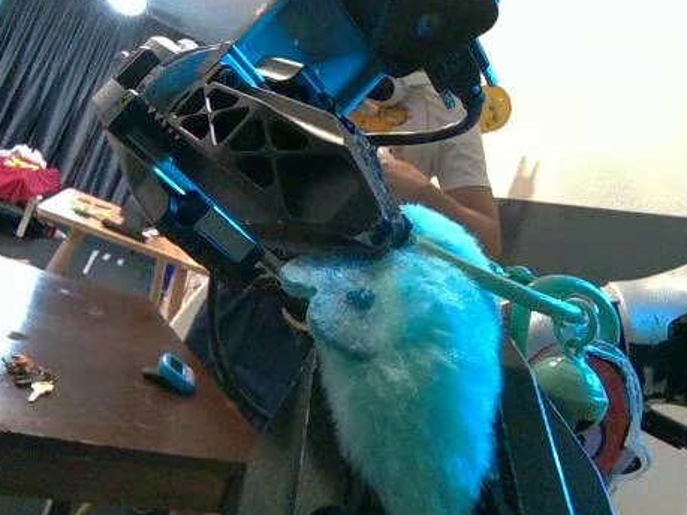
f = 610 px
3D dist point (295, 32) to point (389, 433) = 141 millimeters
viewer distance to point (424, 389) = 71 millimeters
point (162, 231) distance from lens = 142 millimeters
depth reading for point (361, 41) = 183 millimeters
